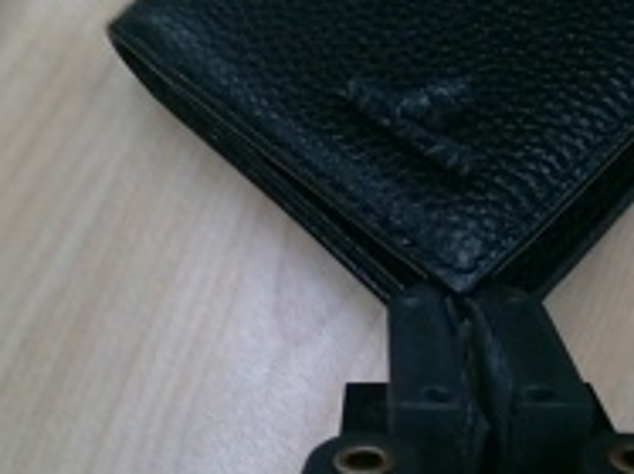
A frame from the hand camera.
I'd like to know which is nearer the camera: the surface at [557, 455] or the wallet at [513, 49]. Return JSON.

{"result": "surface at [557, 455]"}

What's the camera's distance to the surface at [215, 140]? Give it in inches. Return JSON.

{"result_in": 5.7}

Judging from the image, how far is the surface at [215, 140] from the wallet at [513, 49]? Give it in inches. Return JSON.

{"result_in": 2.3}

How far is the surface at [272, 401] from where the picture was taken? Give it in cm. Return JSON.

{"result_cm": 13.2}

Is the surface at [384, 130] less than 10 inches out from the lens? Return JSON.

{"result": true}

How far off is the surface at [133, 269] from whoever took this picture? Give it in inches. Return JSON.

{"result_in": 5.7}

